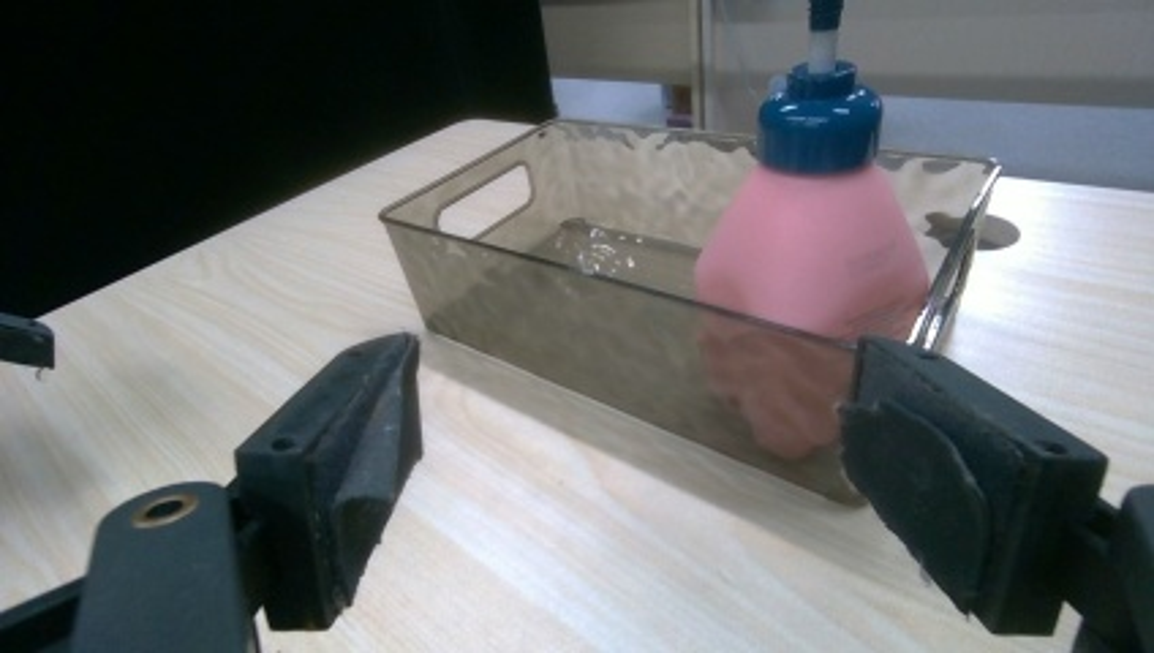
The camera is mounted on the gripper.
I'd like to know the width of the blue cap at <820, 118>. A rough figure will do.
4cm

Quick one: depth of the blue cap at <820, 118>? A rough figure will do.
18cm

